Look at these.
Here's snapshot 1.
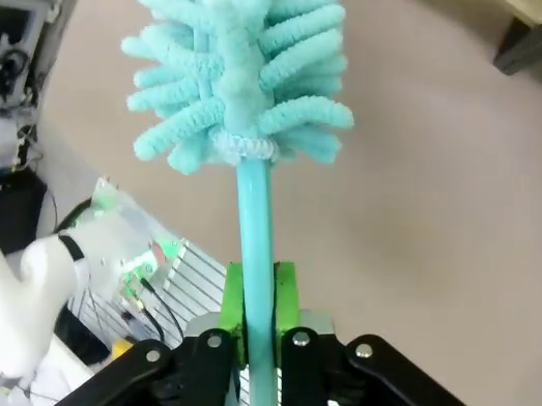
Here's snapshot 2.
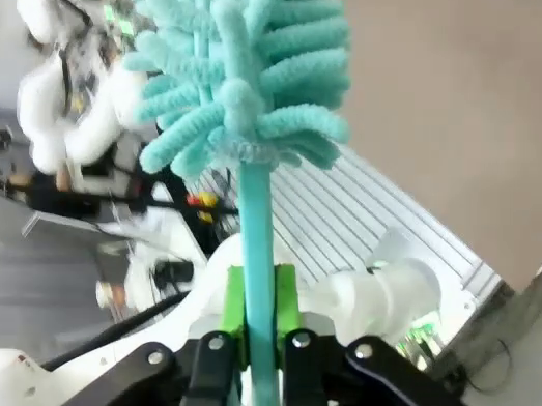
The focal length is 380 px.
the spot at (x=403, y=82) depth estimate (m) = 0.57
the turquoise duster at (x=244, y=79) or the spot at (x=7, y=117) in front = turquoise duster at (x=244, y=79)
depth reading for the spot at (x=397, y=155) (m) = 0.58
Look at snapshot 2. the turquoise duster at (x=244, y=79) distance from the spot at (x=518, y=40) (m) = 0.52
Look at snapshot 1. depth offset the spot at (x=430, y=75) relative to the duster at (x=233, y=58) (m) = 0.28
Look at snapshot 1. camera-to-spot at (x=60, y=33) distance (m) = 1.65
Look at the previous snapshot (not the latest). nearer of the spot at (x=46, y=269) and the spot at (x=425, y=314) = spot at (x=425, y=314)
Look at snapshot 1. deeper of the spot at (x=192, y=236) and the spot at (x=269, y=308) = spot at (x=192, y=236)
